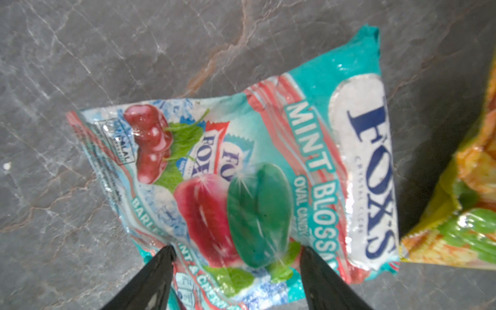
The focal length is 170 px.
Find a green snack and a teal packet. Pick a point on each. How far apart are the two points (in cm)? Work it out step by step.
Green snack: at (259, 194), depth ≈ 7.3 cm
Teal packet: at (248, 175), depth ≈ 7.3 cm
Gap across the image ≈ 0.9 cm
Depth gap = 7.3 - 7.3 = 0.0 cm
Distance = √(gap across the image² + depth gap²) = √(0.9² + 0.0²) = 0.9 cm
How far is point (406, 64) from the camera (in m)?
0.105
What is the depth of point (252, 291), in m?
0.089
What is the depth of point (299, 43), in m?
0.101
